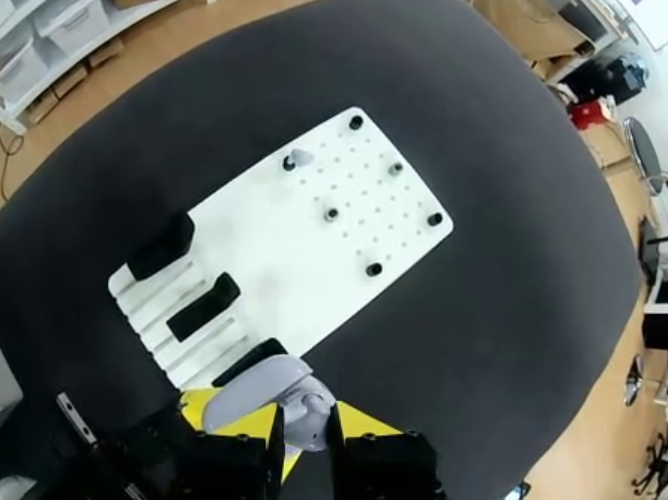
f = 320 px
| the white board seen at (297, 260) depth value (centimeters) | 27 |
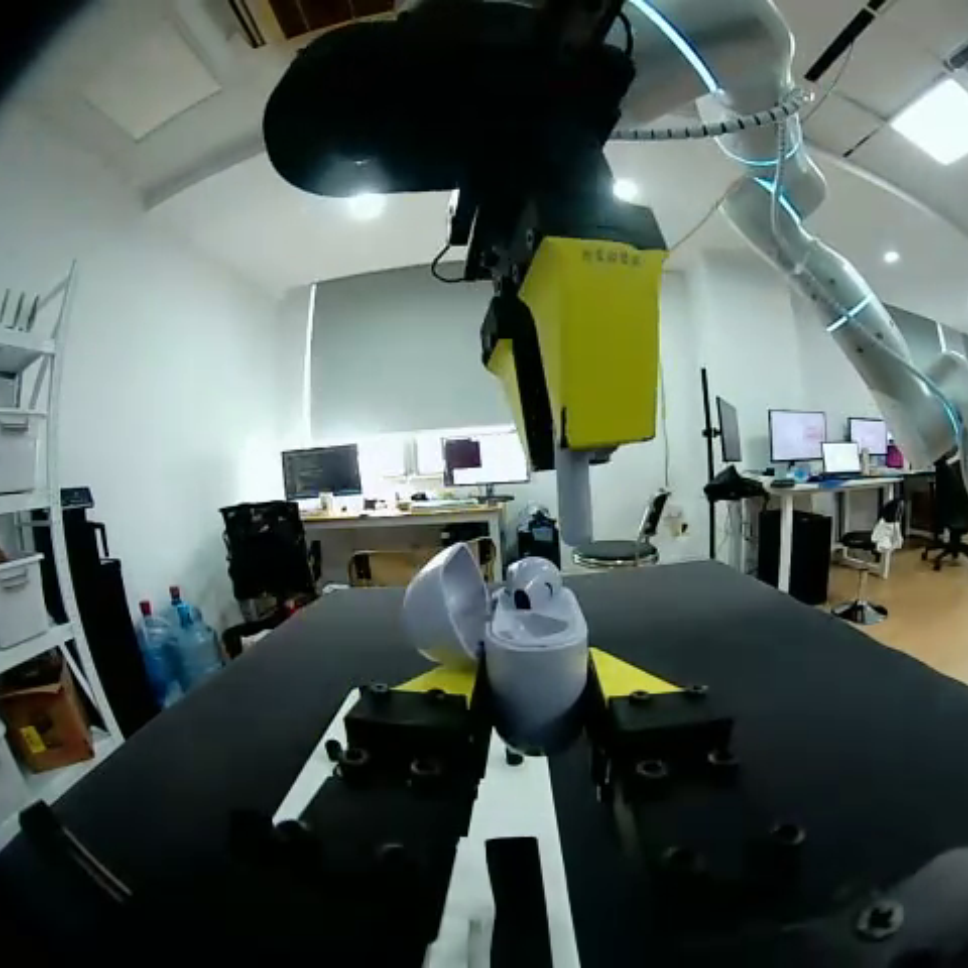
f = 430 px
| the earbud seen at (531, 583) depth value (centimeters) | 10 |
